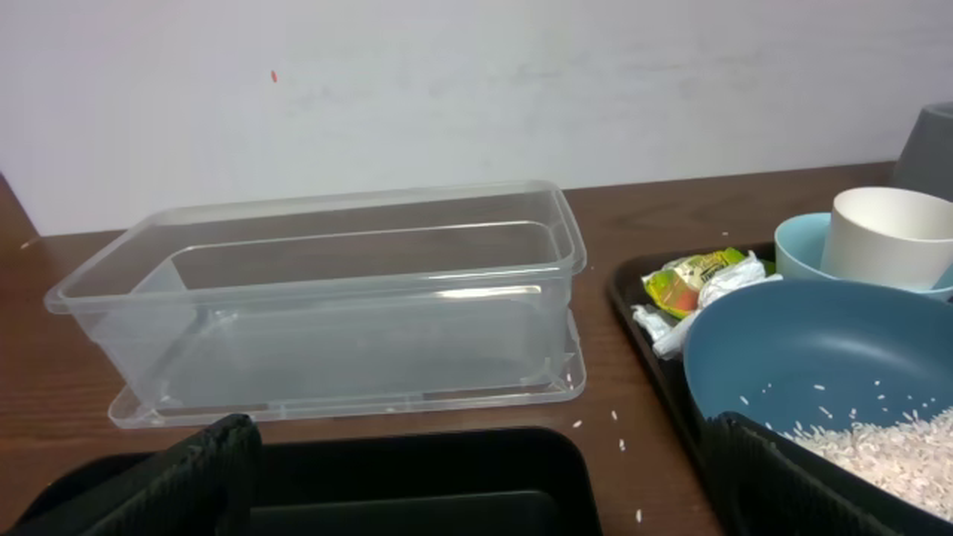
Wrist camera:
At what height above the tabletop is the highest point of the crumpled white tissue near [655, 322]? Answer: 1 in
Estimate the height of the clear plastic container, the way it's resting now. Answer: 4 in
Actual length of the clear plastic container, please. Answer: 11 in
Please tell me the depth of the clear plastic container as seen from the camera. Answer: 11 in
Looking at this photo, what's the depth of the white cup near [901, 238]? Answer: 11 in
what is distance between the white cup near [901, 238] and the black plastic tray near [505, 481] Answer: 11 in
